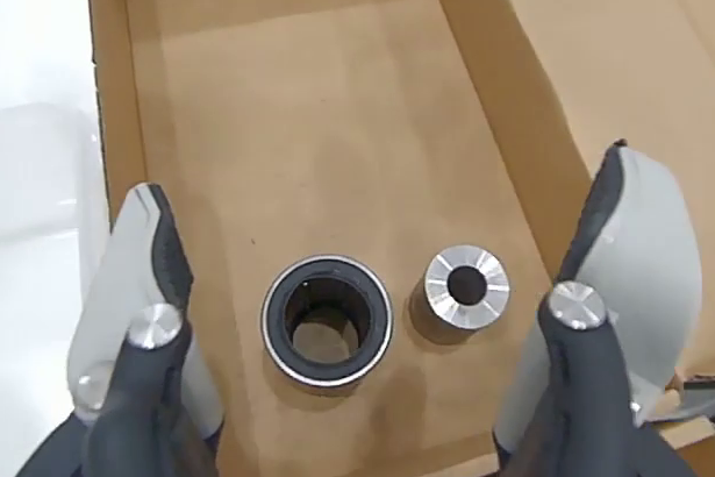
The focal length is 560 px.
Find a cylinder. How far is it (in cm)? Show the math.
Position in the image: (464, 290)
Endpoints: (423, 276), (499, 317)
Apparent span = √((499 - 423)² + (317 - 276)²) = 86 px
Real span ≈ 3.8 cm
Distance = focal length · real span / apparent span = 560 · 3.8 / 86 = 24.7 cm
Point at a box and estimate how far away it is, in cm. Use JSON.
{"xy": [391, 64], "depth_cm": 35.3}
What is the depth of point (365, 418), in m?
0.270
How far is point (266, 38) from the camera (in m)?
0.352
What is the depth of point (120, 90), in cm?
28.9
